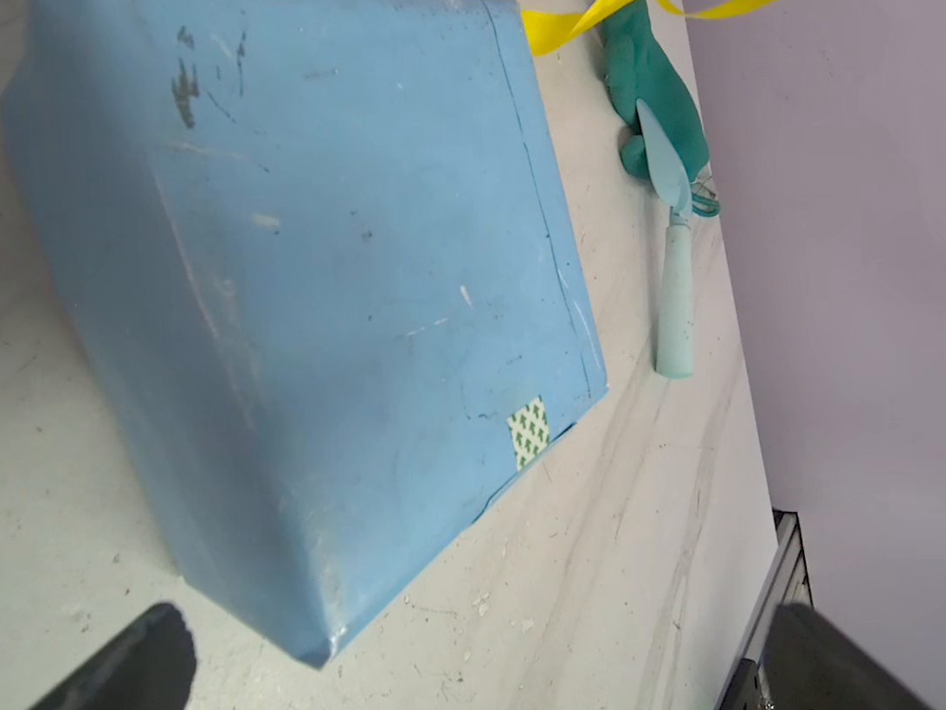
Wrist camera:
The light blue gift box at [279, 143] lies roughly 9.6 cm from the fingertips.
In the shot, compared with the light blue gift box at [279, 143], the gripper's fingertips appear lower.
